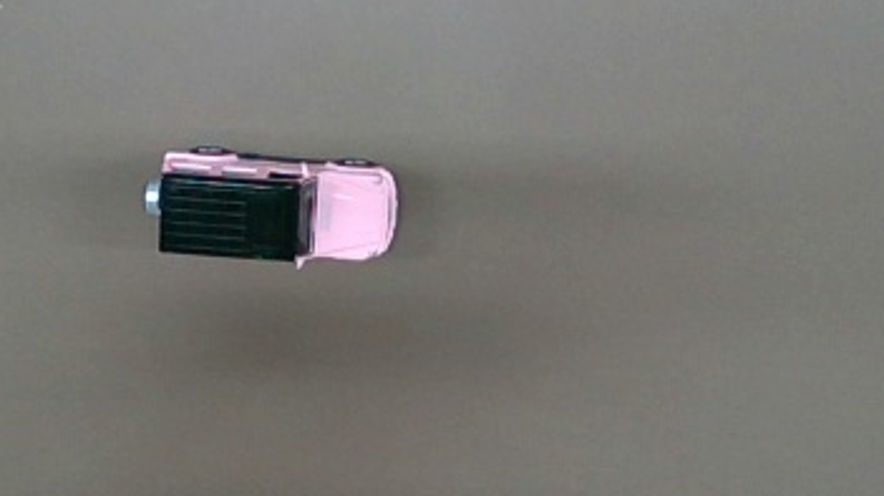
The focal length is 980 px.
Estimate the pink jeep toy's real width, not how big it looks in the image. ~5.3 centimeters.
How long does the pink jeep toy measure from end to end? ~13.0 centimeters.
Find the distance between the pink jeep toy and the camera. ~49.2 centimeters.
